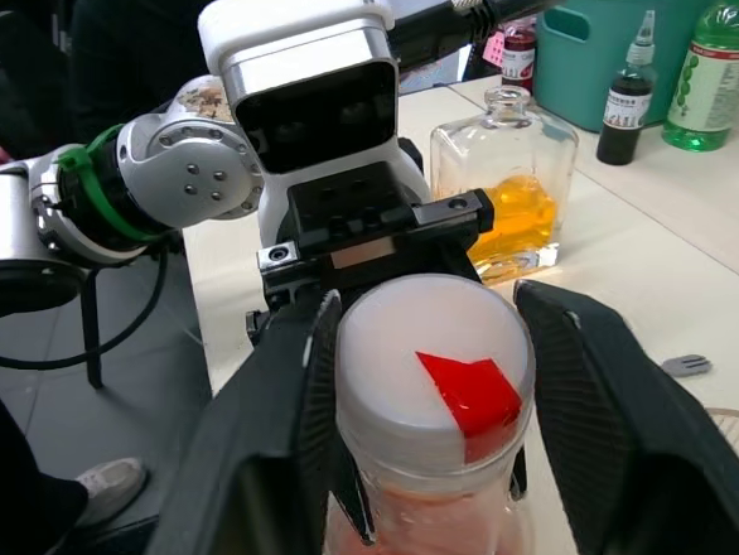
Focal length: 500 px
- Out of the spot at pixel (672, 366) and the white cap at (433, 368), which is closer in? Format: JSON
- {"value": "white cap at (433, 368)"}
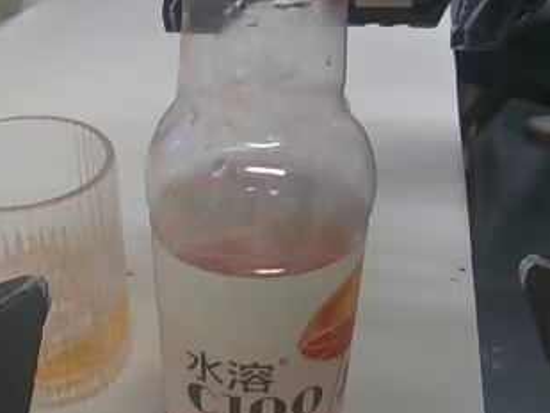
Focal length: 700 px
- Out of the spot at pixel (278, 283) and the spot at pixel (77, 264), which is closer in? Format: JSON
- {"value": "spot at pixel (278, 283)"}
